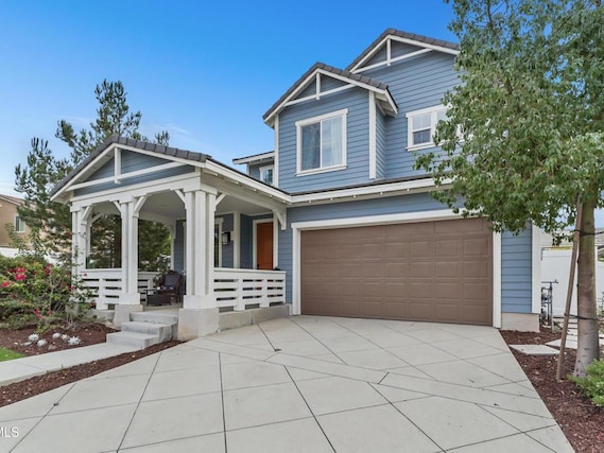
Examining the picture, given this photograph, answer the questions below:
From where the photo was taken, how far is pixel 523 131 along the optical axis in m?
3.44

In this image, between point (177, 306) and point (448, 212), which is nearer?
point (448, 212)

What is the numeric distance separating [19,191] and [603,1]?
563 inches

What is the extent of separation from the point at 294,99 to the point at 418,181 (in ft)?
16.5

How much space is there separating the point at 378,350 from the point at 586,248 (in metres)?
3.05

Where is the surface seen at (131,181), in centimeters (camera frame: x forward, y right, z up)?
(763, -372, 97)

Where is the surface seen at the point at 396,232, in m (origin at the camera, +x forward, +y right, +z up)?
(8.00, 2.23, -0.15)

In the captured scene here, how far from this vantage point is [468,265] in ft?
23.6

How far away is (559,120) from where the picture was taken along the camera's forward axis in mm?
3432

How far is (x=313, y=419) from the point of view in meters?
3.05

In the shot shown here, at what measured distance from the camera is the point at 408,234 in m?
7.86

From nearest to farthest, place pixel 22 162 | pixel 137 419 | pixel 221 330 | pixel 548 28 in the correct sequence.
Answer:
pixel 137 419 < pixel 548 28 < pixel 221 330 < pixel 22 162

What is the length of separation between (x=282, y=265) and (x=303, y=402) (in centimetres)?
578

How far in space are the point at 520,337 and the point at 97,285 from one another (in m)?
9.02

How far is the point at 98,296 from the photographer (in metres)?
8.17

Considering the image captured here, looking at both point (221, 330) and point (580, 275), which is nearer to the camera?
point (580, 275)

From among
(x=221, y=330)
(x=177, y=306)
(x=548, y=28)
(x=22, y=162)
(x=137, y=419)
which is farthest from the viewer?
(x=22, y=162)

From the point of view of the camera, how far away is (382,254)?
26.6 feet

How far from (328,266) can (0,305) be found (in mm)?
7234

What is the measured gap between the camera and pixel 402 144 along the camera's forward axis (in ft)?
32.6

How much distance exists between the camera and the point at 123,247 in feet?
24.8

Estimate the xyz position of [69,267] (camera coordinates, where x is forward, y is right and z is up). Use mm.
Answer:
(7955, -5251, -941)

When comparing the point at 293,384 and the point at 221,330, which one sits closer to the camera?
the point at 293,384
